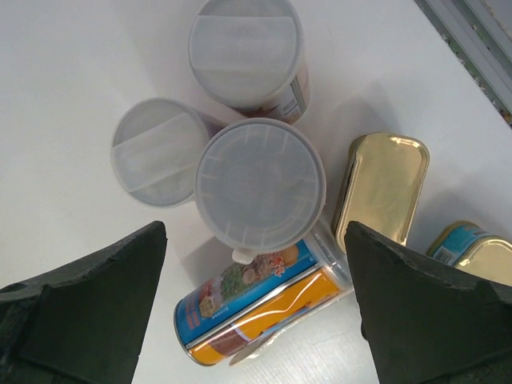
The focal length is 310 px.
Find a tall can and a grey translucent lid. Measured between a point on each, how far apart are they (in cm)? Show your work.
Tall can: at (246, 43), depth ≈ 16.8 cm
Grey translucent lid: at (161, 138), depth ≈ 18.2 cm
Gap across the image ≈ 7.0 cm
Depth gap = 18.2 - 16.8 = 1.4 cm
Total distance = √(gap across the image² + depth gap²) = √(7.0² + 1.4²) = 7.1 cm
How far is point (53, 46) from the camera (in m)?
0.327
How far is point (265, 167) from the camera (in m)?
0.150
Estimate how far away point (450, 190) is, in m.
0.264
